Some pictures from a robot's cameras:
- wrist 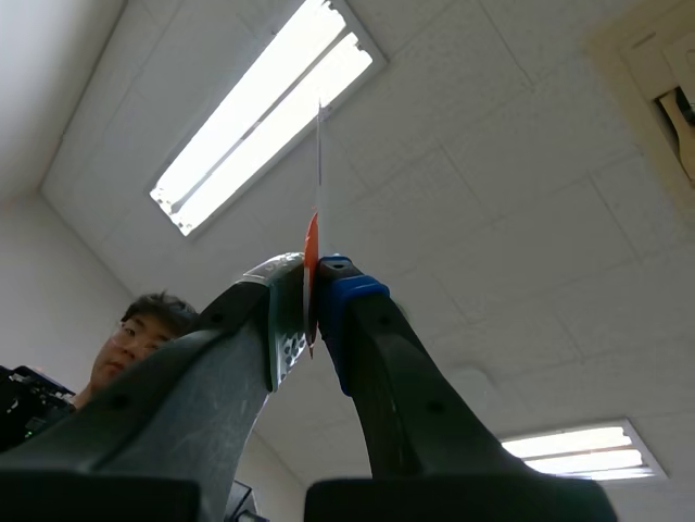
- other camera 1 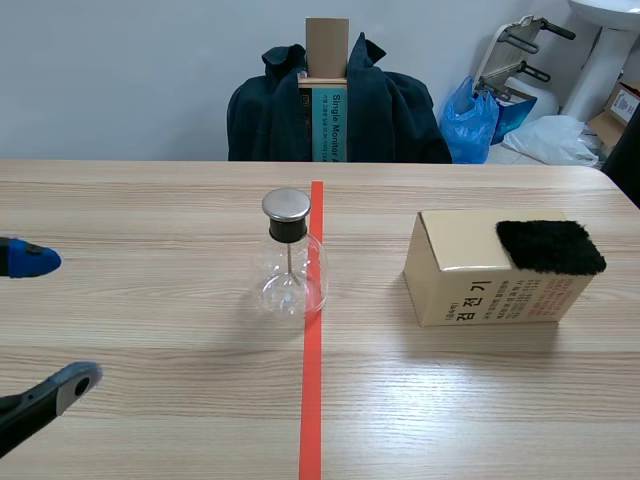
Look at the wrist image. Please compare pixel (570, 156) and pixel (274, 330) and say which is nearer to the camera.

pixel (274, 330)

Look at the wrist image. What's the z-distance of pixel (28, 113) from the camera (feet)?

5.2 feet

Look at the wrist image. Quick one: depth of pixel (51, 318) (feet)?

6.6 feet

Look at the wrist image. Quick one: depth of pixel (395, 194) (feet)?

4.5 feet

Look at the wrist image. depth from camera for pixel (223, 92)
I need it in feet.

4.7 feet

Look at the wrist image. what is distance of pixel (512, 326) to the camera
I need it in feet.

4.8 feet

